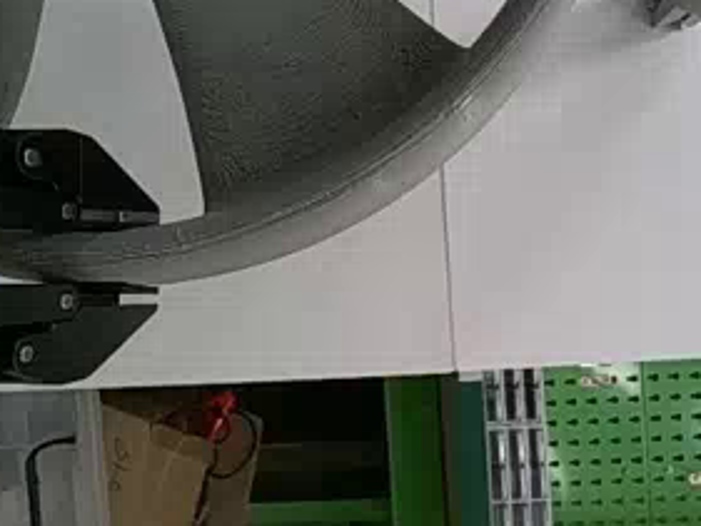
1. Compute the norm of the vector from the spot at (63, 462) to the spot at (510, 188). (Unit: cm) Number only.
73.8
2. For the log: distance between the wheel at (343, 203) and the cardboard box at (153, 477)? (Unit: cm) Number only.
80.8
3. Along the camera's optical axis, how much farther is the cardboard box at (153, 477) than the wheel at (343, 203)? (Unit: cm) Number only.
67.9
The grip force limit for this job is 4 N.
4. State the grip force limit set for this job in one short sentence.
The grip force limit is 4 N.
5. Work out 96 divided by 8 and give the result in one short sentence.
96 divided by 8 is 12.
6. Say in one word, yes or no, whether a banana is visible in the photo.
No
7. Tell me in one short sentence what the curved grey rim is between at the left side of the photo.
The curved grey rim is between the two black gripper jaws.
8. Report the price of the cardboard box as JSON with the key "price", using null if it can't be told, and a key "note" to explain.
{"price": null, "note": "The price can't be told from the photo."}
